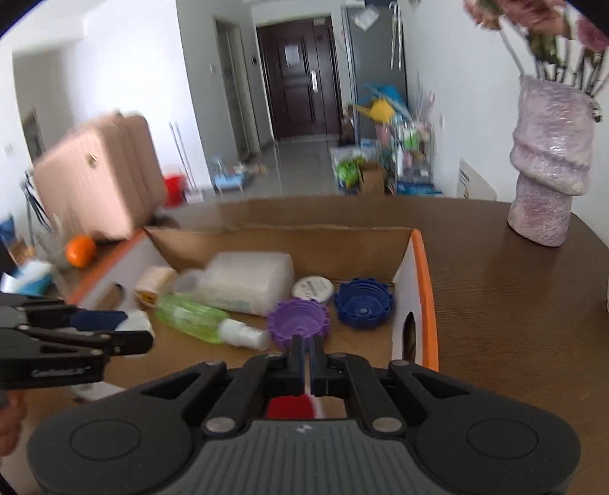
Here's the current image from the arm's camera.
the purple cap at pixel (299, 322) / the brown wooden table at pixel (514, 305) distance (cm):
22
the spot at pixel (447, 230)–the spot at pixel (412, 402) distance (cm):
35
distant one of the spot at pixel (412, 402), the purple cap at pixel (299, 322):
purple cap at pixel (299, 322)
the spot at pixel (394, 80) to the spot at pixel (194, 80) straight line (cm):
188
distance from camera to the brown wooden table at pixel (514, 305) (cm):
23
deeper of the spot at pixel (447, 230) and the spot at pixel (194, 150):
spot at pixel (194, 150)
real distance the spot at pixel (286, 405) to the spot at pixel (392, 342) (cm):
11
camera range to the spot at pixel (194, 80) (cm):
205
